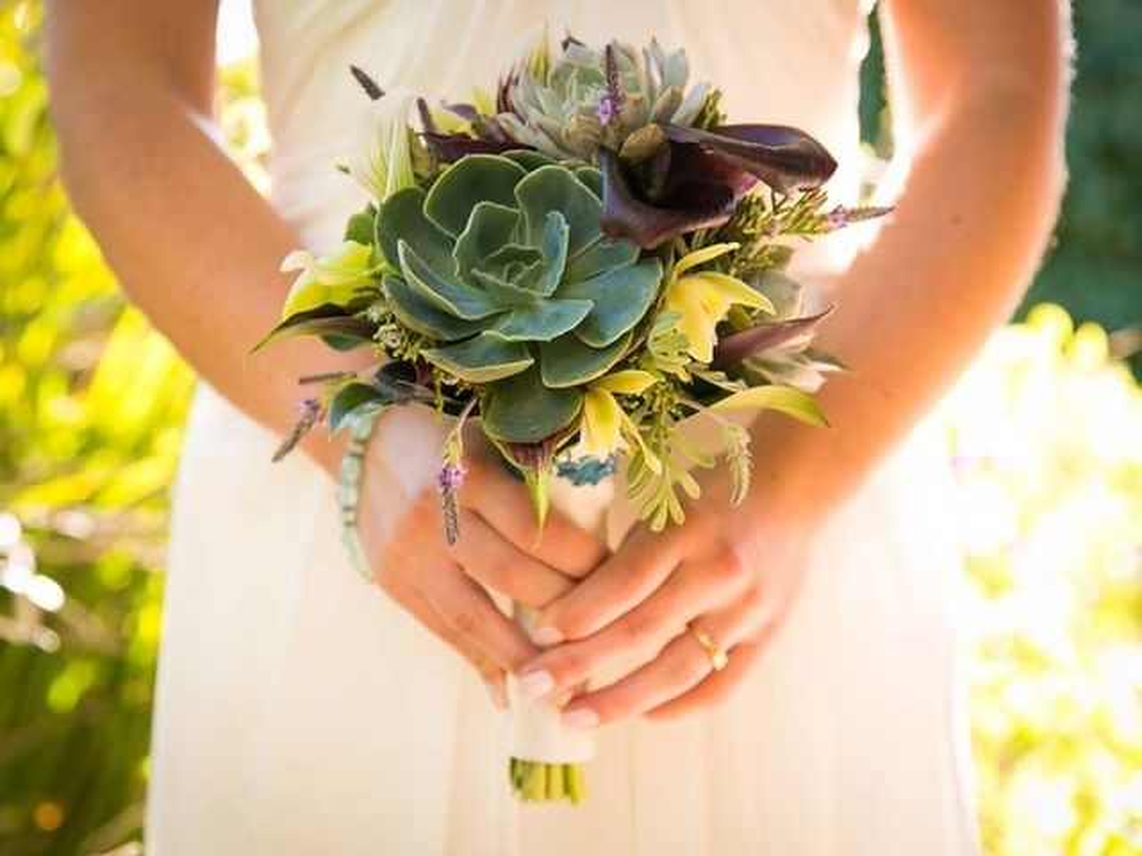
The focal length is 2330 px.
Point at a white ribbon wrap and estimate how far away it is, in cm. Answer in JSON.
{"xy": [543, 714], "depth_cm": 103.9}
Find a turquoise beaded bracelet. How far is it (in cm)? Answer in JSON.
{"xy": [354, 494], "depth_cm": 104.3}
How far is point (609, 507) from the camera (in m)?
1.058
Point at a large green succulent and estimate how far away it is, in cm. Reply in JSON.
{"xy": [516, 284], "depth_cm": 89.4}
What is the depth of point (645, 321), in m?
0.900
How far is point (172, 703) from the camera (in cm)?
115.7
